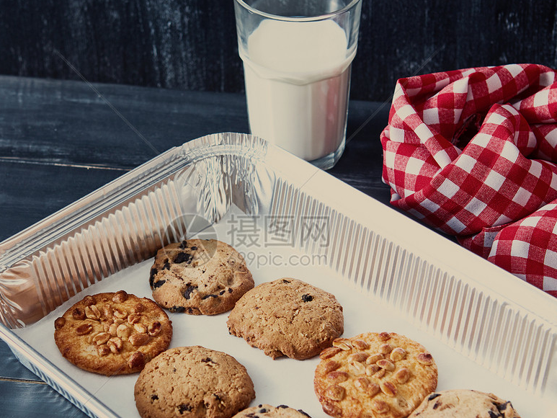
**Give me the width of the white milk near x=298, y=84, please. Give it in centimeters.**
6.6

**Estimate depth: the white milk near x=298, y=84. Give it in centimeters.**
74.4

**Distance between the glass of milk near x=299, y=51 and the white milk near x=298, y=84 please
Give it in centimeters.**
2.1

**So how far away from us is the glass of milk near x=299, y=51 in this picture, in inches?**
29.0

